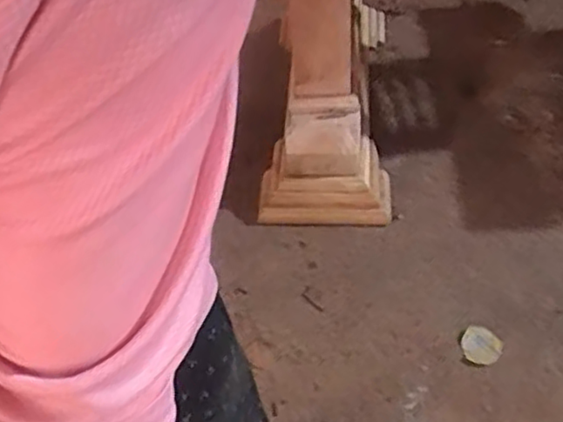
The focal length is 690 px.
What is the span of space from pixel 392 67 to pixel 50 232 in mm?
1666

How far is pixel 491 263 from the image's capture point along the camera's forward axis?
144.0 centimetres

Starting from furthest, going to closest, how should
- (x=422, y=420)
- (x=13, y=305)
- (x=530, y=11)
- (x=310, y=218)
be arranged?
1. (x=530, y=11)
2. (x=310, y=218)
3. (x=422, y=420)
4. (x=13, y=305)

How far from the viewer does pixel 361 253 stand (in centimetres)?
149.8

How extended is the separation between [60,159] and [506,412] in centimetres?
119.9

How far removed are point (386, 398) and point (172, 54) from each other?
1183mm

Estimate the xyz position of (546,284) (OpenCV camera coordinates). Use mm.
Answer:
(541, 152, 1404)

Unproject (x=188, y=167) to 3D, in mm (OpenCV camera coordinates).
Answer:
(-29, -14, 218)

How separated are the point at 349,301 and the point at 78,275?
123.3cm

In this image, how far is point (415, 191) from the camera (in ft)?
5.12

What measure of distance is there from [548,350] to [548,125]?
1.960ft

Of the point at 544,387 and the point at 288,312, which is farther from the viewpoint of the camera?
the point at 288,312

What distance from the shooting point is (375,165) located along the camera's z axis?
1517mm

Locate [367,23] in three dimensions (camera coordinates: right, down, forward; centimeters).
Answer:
(21.9, -48.0, 178.8)

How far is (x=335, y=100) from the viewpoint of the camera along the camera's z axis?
144.2 centimetres

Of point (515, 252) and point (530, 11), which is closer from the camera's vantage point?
point (515, 252)

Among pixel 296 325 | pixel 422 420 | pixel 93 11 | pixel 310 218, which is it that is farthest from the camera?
pixel 310 218

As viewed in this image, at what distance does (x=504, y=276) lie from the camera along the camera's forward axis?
4.685 feet

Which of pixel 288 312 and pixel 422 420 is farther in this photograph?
pixel 288 312

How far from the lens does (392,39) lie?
6.284 ft

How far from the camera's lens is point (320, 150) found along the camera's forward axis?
148.3 cm

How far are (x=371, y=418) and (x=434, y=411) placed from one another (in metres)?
0.12

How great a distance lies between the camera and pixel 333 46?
1.41 metres
